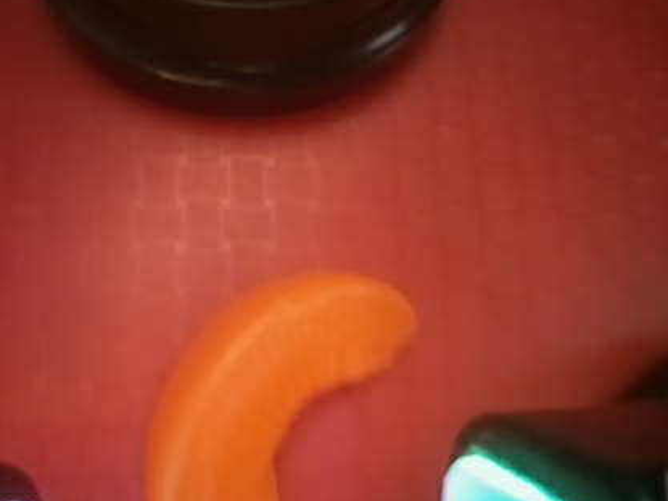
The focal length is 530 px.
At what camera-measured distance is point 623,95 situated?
0.406ft

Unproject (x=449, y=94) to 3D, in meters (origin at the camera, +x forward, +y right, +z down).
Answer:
(0.115, 0.023, -0.032)

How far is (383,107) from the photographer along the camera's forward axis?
11.1 centimetres

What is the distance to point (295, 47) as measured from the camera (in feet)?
0.31

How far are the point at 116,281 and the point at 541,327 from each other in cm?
8.1

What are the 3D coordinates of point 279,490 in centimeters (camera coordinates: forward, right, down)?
(8.9, -0.9, 4.2)

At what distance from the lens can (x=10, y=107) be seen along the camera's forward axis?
0.10 meters

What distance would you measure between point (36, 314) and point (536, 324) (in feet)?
0.31

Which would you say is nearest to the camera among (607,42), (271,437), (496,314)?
(271,437)

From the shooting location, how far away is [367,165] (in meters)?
0.11

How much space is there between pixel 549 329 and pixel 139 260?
79 millimetres

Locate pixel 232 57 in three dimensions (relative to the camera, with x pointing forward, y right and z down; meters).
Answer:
(0.094, -0.017, -0.034)

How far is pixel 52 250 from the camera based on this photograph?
0.297ft

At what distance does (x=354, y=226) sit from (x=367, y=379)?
0.03 meters

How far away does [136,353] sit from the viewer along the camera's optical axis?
8.9cm

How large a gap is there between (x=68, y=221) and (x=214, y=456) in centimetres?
5.0

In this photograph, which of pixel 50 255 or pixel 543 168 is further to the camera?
pixel 543 168

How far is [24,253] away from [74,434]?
0.03 m

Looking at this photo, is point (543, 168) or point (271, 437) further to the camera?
point (543, 168)

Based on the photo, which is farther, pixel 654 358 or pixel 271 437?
pixel 654 358

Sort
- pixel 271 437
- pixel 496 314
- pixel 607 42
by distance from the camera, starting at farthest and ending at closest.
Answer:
pixel 607 42 > pixel 496 314 > pixel 271 437

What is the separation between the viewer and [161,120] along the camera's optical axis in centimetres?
10.1

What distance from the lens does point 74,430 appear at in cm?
8.4
